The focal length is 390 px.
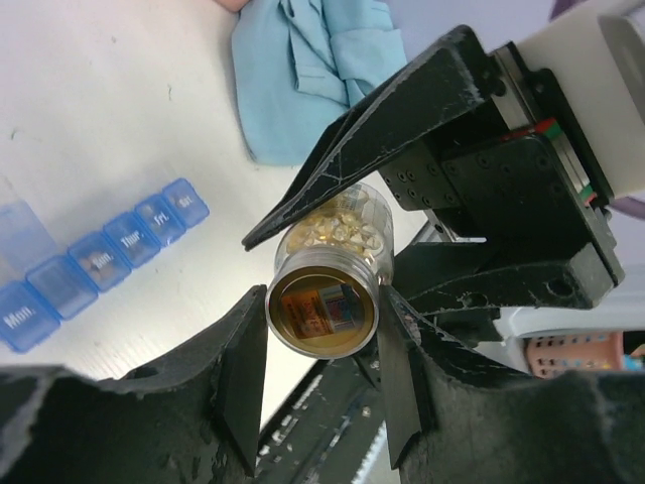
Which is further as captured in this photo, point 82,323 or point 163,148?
point 163,148

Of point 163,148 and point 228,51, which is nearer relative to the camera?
point 163,148

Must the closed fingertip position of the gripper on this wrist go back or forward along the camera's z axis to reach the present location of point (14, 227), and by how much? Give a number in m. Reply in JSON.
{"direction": "forward", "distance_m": 0.087}

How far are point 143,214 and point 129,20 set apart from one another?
191mm

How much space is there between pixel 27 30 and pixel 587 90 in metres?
0.368

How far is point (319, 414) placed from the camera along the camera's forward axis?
0.406 meters

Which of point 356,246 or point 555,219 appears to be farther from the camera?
point 356,246

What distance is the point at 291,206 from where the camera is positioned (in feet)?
0.529

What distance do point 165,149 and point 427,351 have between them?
0.333 meters

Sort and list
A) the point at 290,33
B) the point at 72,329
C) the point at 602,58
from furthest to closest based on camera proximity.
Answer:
the point at 290,33
the point at 72,329
the point at 602,58

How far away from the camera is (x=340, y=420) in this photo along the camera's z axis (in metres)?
0.422

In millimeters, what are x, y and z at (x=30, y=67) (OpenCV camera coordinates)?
(-221, -129, 288)

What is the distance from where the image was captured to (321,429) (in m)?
0.404

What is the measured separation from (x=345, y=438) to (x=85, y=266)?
0.304m

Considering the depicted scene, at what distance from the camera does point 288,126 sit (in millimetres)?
459

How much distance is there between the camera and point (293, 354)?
0.275 feet

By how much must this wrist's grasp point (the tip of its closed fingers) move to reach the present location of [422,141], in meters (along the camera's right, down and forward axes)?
(0.041, -0.060, 0.010)

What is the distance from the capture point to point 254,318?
0.114 metres

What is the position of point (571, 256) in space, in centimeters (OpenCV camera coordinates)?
(7.7, 0.5, 12.4)

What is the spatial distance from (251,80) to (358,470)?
1.364 feet

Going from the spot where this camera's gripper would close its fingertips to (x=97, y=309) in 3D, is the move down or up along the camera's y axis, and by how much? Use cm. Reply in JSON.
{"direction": "down", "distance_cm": 3.0}

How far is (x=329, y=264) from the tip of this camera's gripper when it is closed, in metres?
0.022

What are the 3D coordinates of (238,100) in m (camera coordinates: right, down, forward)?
(-0.095, -0.149, 0.414)

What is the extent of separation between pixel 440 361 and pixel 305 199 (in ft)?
0.314

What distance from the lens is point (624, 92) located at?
10.7 centimetres

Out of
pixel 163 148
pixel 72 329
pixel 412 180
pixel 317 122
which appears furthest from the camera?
pixel 317 122

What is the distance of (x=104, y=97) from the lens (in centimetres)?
32.2
